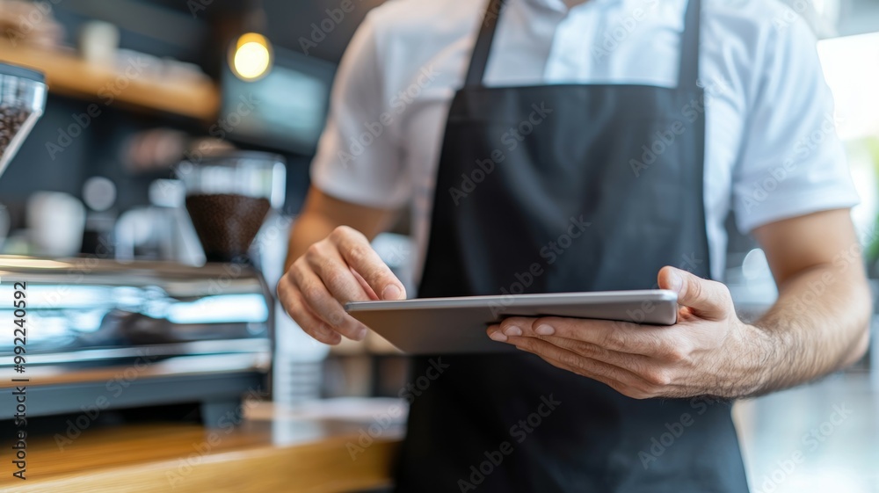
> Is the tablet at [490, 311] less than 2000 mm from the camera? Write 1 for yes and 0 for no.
1
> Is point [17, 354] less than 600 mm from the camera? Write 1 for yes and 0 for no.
0
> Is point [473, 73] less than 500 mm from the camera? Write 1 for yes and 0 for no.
0
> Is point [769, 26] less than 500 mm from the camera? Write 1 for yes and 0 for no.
0
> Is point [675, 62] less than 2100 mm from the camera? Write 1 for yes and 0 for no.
1
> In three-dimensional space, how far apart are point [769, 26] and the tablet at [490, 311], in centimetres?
49.7 cm
